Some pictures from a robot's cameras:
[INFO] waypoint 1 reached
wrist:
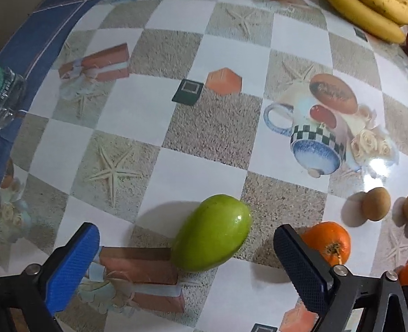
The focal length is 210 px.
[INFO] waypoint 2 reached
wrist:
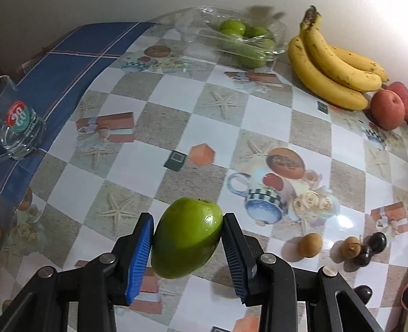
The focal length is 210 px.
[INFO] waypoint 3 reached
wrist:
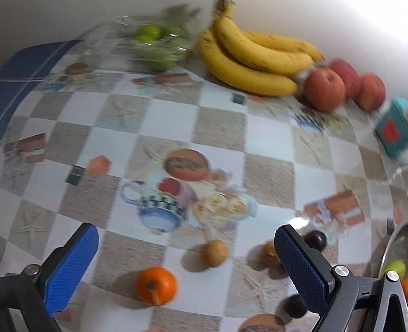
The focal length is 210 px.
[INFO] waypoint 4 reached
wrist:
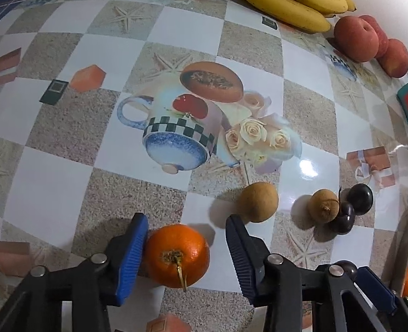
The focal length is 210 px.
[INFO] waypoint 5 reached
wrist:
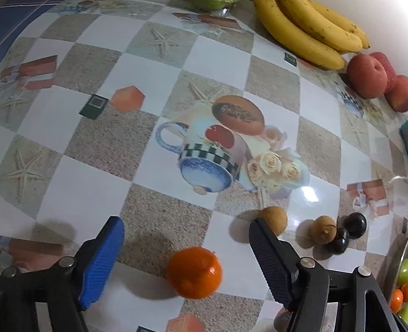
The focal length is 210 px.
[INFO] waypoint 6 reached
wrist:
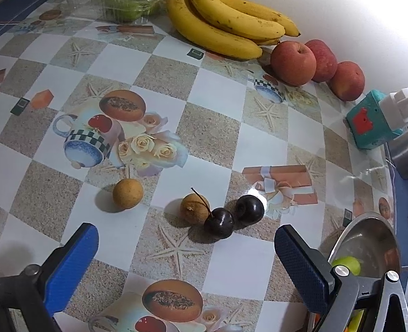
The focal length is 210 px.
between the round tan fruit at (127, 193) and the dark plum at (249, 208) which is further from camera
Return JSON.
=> {"estimate": "dark plum"}
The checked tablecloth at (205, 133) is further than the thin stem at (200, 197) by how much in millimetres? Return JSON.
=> {"estimate_mm": 56}
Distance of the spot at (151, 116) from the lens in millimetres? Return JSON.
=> {"estimate_mm": 215}
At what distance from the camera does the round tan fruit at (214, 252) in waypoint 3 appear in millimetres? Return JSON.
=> {"estimate_mm": 176}
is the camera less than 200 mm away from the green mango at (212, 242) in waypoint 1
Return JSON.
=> {"estimate": true}
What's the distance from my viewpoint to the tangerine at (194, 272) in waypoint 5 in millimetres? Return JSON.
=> {"estimate_mm": 117}
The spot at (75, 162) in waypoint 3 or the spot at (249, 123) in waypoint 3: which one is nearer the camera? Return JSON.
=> {"estimate": "spot at (75, 162) in waypoint 3"}
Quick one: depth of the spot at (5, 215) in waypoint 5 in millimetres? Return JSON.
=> {"estimate_mm": 119}
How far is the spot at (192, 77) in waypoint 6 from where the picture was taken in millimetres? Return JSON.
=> {"estimate_mm": 246}
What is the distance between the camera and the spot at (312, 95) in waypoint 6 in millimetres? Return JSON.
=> {"estimate_mm": 308}
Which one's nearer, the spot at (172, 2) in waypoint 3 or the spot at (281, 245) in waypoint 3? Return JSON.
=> {"estimate": "spot at (281, 245) in waypoint 3"}
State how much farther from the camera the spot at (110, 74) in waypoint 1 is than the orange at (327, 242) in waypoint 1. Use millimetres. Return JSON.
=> {"estimate_mm": 72}
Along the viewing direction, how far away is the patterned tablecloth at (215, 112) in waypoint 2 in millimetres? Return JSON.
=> {"estimate_mm": 276}
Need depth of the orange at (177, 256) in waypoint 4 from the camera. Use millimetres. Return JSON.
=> {"estimate_mm": 97}
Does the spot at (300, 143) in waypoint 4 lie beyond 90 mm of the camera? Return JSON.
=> {"estimate": true}
